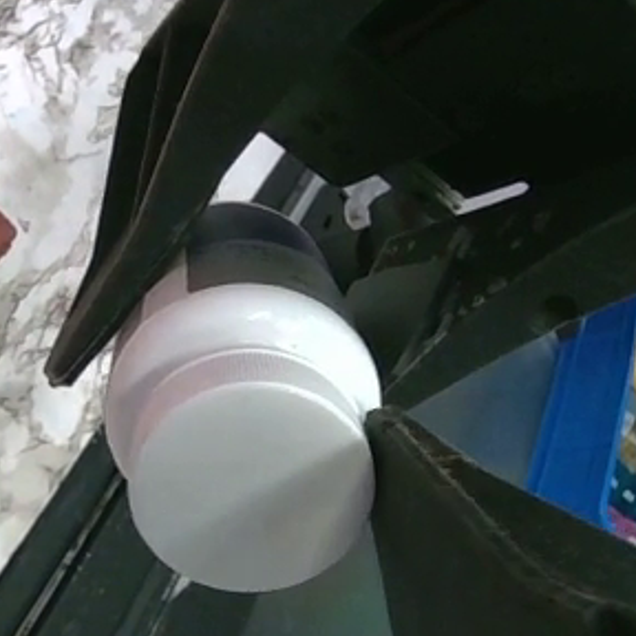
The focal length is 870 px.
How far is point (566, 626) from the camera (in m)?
0.068
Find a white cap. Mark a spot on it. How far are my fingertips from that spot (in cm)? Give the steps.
Where the fingertips would meet: pixel (161, 422), depth ~ 14.9 cm
White cap: pixel (244, 389), depth ~ 12.9 cm
Ahead = object depth - fingertip depth = 12.9 - 14.9 = -2.0 cm
Right of the fingertips ~ 1.3 cm
Down from the fingertips ~ -0.7 cm
Total distance = sqrt(ahead**2 + right**2 + down**2) = sqrt((-2.0)**2 + 1.3**2 + (-0.7)**2) = 2.5 cm
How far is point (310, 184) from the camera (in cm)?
68.9
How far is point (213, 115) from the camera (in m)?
0.151
